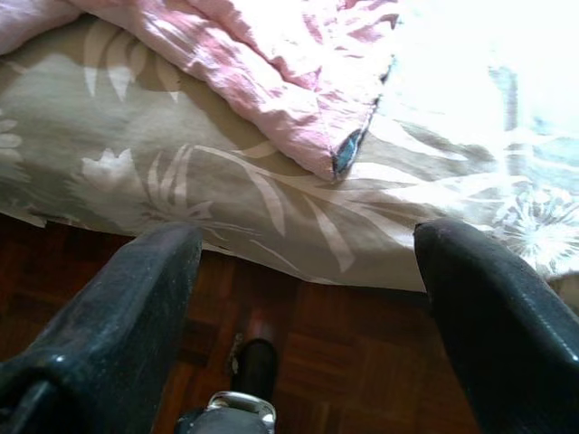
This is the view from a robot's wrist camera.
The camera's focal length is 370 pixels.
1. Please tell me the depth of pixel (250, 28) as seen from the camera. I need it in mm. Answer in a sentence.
The camera sees pixel (250, 28) at a depth of 279mm.
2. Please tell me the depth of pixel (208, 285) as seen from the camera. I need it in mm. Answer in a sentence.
The camera sees pixel (208, 285) at a depth of 692mm.
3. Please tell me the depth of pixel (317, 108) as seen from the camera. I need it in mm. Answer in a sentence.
The camera sees pixel (317, 108) at a depth of 280mm.
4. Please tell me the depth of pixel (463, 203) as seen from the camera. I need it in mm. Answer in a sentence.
The camera sees pixel (463, 203) at a depth of 301mm.
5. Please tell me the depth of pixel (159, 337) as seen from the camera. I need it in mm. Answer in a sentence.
The camera sees pixel (159, 337) at a depth of 69mm.
